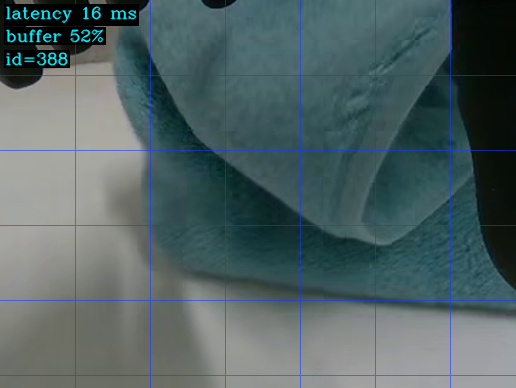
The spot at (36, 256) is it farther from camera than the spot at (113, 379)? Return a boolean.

True

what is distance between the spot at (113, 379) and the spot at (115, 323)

Approx. 3.2 cm.

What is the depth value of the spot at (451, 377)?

Approx. 19.1 cm.

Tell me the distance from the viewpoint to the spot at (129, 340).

Approx. 21.3 cm.

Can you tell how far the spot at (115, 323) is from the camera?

Approx. 22.3 cm.

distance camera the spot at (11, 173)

Approx. 38.4 cm.

